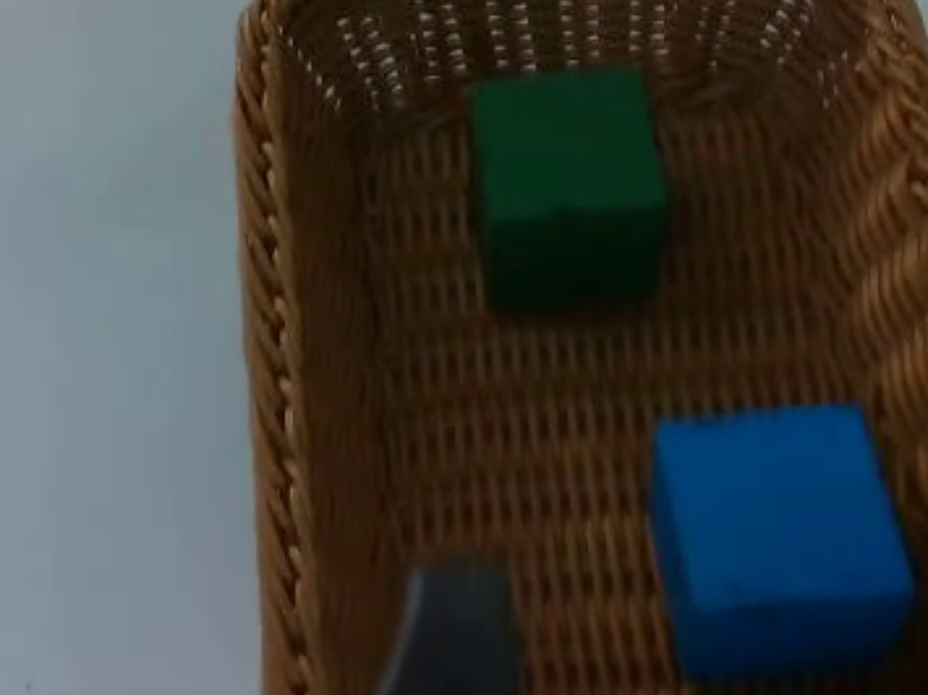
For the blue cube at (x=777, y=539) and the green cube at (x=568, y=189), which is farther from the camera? The green cube, it's more distant.
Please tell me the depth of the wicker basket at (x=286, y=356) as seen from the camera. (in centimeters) 40.5 cm from the camera.
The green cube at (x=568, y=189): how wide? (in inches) Around 2.0 in across.
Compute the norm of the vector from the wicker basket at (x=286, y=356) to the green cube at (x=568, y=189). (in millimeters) roughly 90 mm
